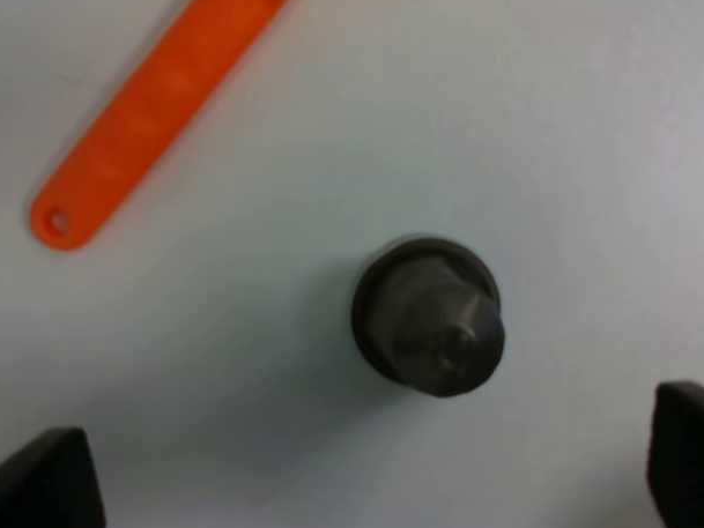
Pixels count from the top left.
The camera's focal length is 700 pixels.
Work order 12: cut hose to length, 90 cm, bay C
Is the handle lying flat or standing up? The handle is lying flat.
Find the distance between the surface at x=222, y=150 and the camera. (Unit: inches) 5.8 inches
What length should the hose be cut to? 90 cm
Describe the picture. A small dark capsule-like object with a rounded rim and a faceted, tapered body sits on a pale surface, with an orange handle at the upper left and black gripper tips at the lower corners.
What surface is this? A plain, pale grey-white surface
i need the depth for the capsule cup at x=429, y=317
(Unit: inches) 4.9 inches
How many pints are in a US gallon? There are 8 US pints in a US gallon.
